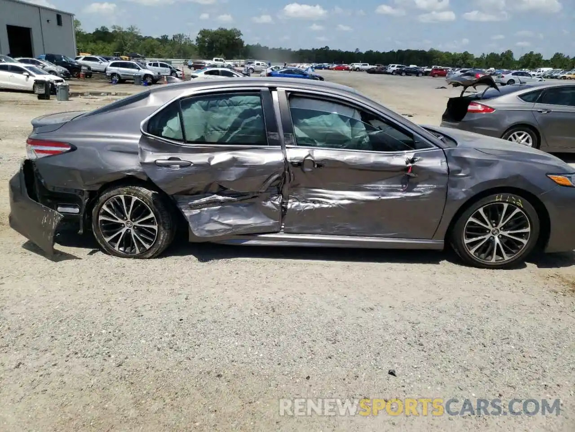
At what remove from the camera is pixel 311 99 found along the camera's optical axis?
425 centimetres

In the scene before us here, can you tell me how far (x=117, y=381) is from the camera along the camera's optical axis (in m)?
2.81

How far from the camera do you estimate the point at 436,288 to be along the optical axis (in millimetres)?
4008

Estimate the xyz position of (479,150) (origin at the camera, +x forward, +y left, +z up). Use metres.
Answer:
(4.33, -1.77, 0.60)

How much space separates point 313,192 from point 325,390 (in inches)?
73.5

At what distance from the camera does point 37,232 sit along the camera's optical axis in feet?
14.2

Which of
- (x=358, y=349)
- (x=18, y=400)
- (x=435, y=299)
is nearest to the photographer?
(x=18, y=400)

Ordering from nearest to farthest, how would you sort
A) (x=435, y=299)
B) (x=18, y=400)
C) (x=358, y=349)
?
(x=18, y=400) < (x=358, y=349) < (x=435, y=299)

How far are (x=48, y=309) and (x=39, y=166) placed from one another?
1.49 metres

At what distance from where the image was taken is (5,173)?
7359mm

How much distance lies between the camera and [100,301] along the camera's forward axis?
145 inches

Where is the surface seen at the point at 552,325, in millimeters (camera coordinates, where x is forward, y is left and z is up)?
(3529, -1993, -820)

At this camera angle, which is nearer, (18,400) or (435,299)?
(18,400)

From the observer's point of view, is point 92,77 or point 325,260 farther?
point 92,77

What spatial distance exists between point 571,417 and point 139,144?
3739 millimetres

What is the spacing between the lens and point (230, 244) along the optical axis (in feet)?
14.6

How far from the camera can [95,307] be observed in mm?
3592

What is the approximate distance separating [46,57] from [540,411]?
45.0 m

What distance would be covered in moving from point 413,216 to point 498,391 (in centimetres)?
172

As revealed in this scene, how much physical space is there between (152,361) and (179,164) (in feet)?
5.86

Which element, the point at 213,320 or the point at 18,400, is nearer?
the point at 18,400

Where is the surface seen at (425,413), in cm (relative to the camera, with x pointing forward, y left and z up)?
(263, -78, -111)

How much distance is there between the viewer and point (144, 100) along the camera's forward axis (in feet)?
14.2
